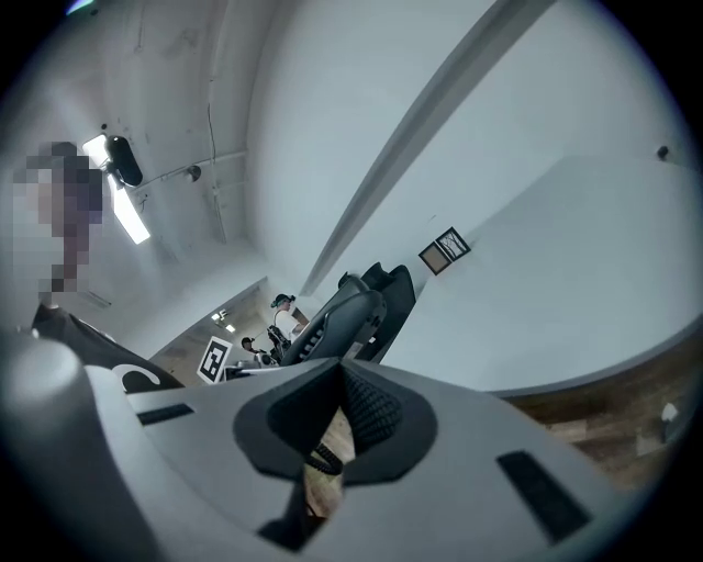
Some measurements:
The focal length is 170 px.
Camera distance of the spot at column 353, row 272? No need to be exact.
167 cm
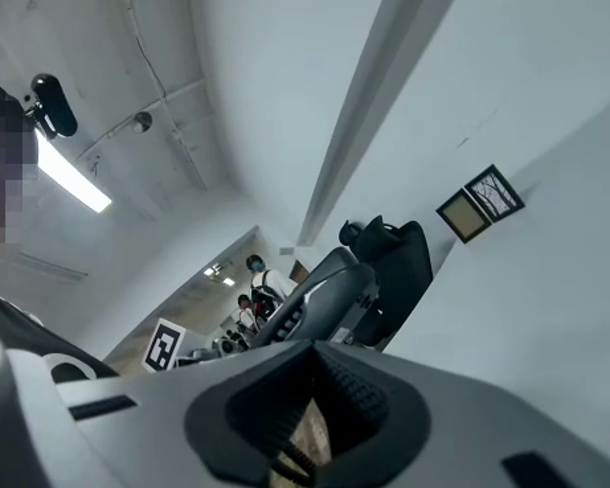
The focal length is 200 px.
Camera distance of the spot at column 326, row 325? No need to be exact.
16 cm
